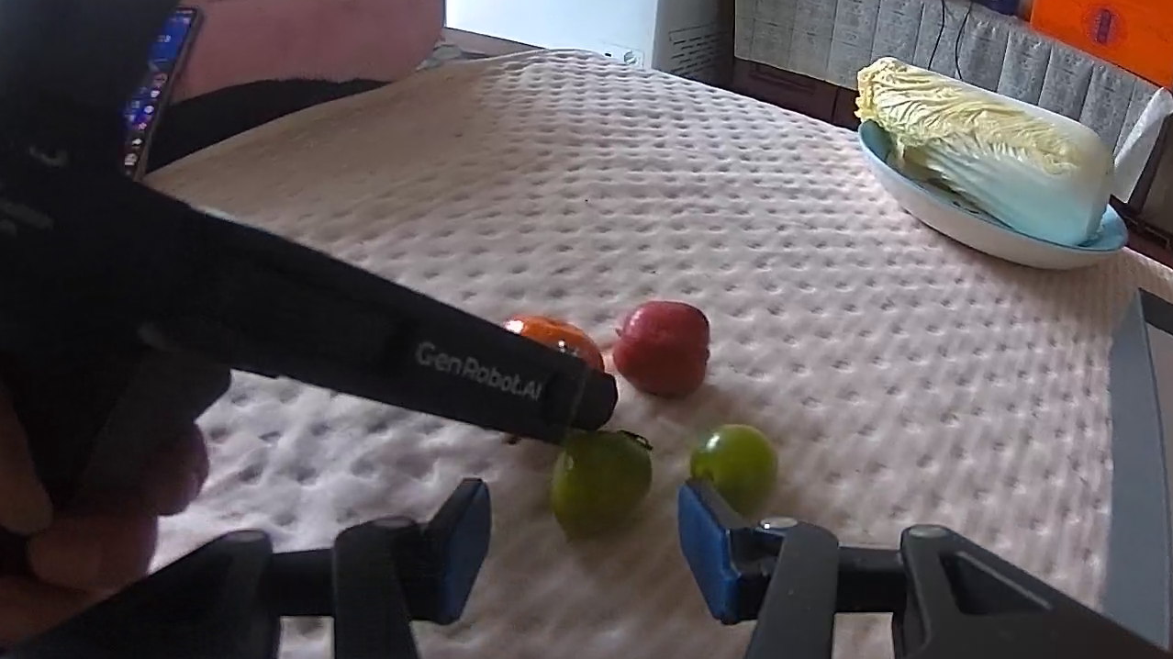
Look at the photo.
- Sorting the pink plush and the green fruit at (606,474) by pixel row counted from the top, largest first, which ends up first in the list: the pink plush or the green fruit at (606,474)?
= the green fruit
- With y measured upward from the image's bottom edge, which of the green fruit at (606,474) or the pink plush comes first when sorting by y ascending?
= the green fruit
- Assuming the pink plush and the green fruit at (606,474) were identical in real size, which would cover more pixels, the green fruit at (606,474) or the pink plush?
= the green fruit
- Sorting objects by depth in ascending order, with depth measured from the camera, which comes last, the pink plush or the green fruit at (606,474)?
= the pink plush
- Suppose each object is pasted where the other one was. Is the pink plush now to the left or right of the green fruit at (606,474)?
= right
